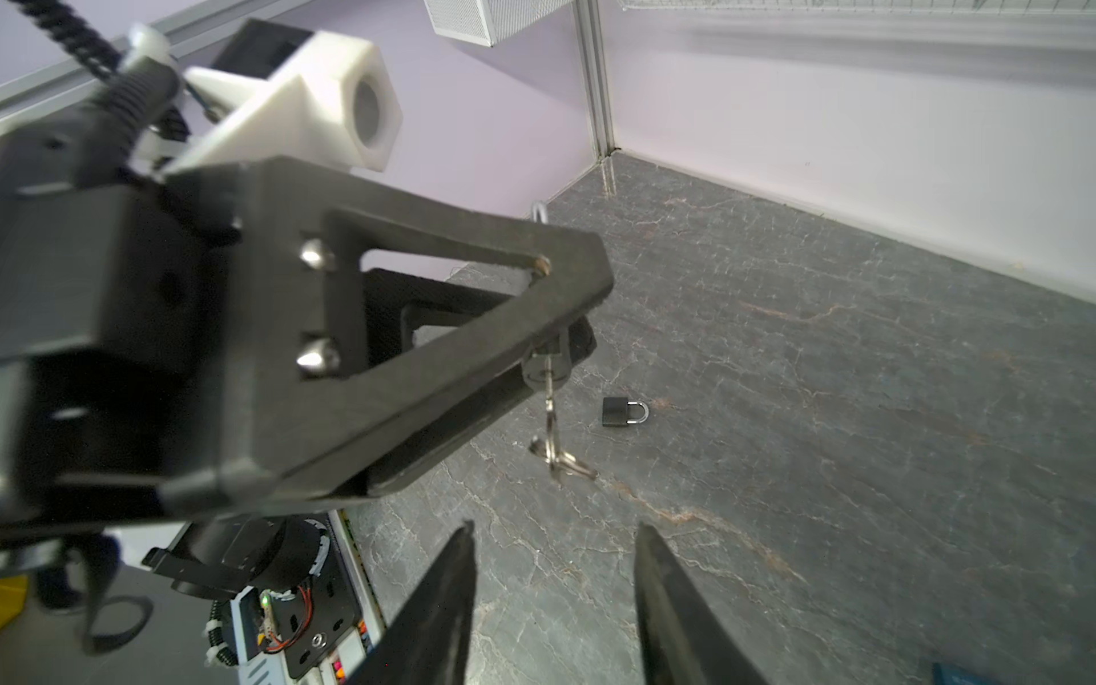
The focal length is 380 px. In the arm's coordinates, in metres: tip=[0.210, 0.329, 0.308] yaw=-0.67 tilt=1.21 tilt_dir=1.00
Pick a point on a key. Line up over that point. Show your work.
Key: at (548, 386)
Going straight down, the gripper lands at: (645, 650)
Offset right in the picture ≈ 0.002 m
Offset up in the picture ≈ 0.040 m
Picture right, in the arm's axes = (cos(yaw), sin(yaw)) = (cos(-0.67), sin(-0.67)) = (0.784, -0.621)
Picture up, in the arm's axes = (-sin(yaw), cos(yaw)) = (0.621, 0.784)
Move = offset right × picture right + offset up × picture up = 0.002 × (0.784, -0.621) + 0.040 × (0.621, 0.784) = (0.026, 0.030) m
Goal = tip + move = (0.210, 0.329) + (0.026, 0.030) = (0.236, 0.359) m
Distance to move = √(0.026² + 0.030²) = 0.040 m
Lined up to begin with (within 0.02 m)? 0.040 ≥ 0.02, so no
